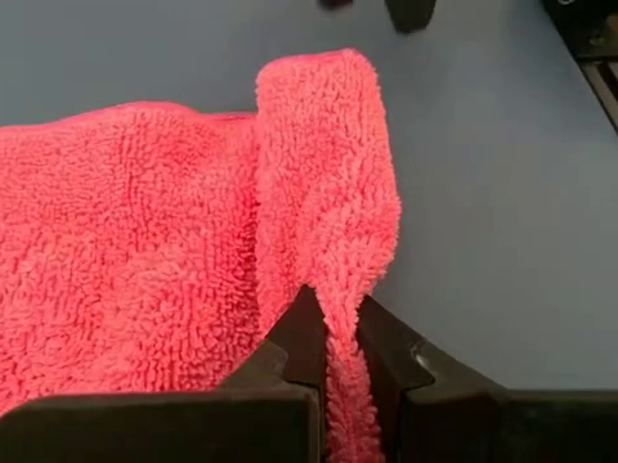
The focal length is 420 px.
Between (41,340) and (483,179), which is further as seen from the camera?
(483,179)

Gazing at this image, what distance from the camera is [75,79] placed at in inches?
7.25

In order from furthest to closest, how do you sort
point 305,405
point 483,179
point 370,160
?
point 483,179
point 370,160
point 305,405

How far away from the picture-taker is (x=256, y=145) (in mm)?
147

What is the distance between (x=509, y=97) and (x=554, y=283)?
0.301ft

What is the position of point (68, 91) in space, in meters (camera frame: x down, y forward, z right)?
(-0.062, 0.180, -0.106)

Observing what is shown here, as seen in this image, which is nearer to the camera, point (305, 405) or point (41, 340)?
point (305, 405)

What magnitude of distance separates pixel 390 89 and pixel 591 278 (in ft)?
0.36

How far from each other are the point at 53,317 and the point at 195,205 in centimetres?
5.4

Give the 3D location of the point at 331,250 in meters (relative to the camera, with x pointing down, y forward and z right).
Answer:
(0.005, 0.102, 0.005)

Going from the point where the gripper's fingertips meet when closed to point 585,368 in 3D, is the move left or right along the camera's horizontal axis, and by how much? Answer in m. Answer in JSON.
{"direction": "right", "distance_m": 0.081}

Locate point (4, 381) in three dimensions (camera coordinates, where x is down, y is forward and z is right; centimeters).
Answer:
(4.2, 11.3, -8.6)

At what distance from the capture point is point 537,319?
14.1 cm

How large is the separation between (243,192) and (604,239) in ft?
0.44

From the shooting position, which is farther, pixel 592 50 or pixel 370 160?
pixel 592 50

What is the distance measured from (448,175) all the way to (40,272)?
0.15 metres

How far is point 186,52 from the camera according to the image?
197 mm

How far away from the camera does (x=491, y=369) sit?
0.433 feet

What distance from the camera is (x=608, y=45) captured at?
19.8 centimetres

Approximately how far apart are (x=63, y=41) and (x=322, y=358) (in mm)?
208

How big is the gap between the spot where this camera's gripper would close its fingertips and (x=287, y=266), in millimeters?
16

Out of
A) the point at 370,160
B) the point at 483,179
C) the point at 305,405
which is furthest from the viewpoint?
the point at 483,179

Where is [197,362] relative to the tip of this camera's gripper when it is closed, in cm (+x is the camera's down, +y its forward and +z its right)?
(1.6, 0.3, -3.7)

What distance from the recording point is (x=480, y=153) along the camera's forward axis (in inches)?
6.92

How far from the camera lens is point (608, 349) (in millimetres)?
137

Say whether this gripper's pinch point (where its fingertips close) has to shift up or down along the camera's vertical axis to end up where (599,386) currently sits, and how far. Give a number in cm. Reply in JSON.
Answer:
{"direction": "down", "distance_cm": 2.8}

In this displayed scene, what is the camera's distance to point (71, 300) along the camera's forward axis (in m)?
0.12
